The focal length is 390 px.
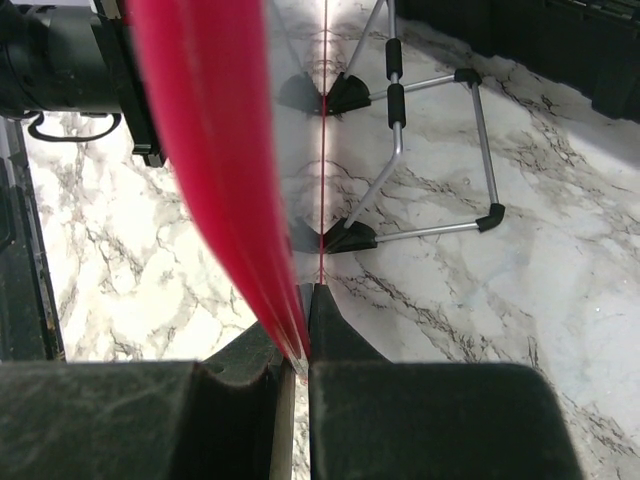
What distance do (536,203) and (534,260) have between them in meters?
0.045

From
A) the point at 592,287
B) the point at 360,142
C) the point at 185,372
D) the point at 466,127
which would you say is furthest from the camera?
the point at 360,142

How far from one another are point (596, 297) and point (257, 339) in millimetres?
250

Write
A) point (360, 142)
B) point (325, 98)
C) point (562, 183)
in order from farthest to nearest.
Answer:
point (325, 98) > point (360, 142) > point (562, 183)

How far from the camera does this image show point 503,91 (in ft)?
1.092

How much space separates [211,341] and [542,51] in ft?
1.199

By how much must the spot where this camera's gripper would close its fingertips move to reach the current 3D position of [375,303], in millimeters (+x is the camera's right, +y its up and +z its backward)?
(47, -28, -156)

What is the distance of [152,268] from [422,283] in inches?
10.89

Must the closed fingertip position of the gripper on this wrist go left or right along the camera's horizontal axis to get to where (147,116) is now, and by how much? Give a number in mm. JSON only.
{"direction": "left", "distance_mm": 91}

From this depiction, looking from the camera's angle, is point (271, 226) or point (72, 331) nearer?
point (271, 226)

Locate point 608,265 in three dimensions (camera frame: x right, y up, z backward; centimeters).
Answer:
(18.8, -1.5, -25.6)

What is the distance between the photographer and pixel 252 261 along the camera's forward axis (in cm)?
6.3

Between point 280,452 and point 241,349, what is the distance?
0.023 m

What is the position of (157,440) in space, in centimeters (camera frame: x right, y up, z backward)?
(-1.3, -1.5, -3.0)

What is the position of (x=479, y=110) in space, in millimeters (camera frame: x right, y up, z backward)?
(134, 113, -334)

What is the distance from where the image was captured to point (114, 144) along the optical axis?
523 mm

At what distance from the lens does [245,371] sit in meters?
0.072

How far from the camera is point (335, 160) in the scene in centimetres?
37.2

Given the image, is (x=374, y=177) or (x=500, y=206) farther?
(x=374, y=177)

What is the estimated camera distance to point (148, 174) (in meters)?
0.471

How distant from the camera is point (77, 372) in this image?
0.110ft

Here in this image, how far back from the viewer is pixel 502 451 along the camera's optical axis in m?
0.029

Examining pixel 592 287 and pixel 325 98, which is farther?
pixel 325 98

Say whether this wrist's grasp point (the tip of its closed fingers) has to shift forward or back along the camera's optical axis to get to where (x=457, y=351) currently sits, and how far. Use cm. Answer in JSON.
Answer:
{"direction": "forward", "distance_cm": 12.1}

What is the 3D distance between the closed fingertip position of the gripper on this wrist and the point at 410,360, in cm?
16.2

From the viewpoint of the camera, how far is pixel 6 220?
54.2cm

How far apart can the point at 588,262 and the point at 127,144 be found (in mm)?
521
